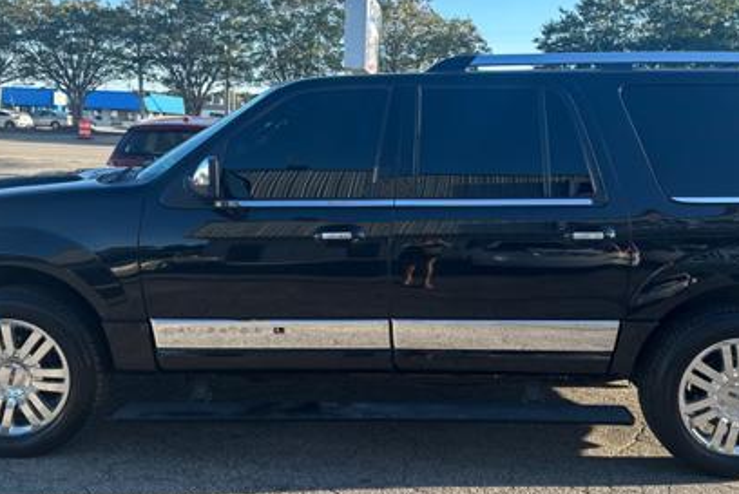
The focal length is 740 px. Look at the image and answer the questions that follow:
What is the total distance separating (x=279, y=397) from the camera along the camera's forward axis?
3987 mm

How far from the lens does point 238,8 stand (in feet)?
151

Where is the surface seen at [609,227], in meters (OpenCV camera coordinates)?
(1.12, -0.09, 3.36)

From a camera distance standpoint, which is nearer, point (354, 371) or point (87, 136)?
point (354, 371)

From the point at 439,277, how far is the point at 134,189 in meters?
1.52

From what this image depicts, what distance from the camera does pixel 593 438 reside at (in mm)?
3941

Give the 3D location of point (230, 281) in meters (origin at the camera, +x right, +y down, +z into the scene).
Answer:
(-0.65, 0.16, 3.53)

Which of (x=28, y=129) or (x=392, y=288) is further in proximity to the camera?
(x=28, y=129)

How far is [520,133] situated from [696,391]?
59.3 inches

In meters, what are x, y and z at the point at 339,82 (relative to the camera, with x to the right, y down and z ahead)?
(-0.15, -0.83, 3.66)

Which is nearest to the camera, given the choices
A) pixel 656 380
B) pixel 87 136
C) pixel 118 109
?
pixel 656 380

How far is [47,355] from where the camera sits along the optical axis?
368 centimetres

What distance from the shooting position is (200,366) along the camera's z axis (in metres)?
3.68

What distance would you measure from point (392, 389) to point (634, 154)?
185 centimetres

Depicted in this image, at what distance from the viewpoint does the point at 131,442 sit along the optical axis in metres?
3.92

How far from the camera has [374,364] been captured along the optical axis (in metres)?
3.61

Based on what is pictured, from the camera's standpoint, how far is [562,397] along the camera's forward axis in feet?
14.4

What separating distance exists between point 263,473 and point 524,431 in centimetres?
145

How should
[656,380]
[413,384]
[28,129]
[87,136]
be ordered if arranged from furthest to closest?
[28,129] → [87,136] → [413,384] → [656,380]

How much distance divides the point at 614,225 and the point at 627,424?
38.3 inches

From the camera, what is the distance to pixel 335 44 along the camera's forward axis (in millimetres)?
46999

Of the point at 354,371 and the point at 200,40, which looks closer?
the point at 354,371

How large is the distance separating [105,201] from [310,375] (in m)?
1.29
